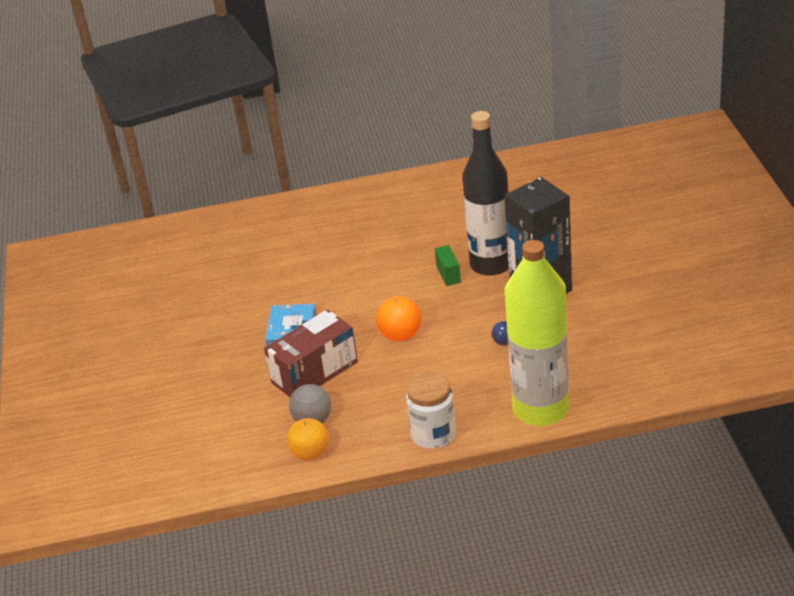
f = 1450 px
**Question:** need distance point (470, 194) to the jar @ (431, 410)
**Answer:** about 0.44 m

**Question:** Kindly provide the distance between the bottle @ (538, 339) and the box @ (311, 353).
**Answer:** about 0.38 m

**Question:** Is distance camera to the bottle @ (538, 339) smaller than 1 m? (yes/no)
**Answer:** no

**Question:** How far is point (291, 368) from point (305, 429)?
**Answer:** about 0.13 m

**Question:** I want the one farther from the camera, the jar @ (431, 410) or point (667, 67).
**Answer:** point (667, 67)

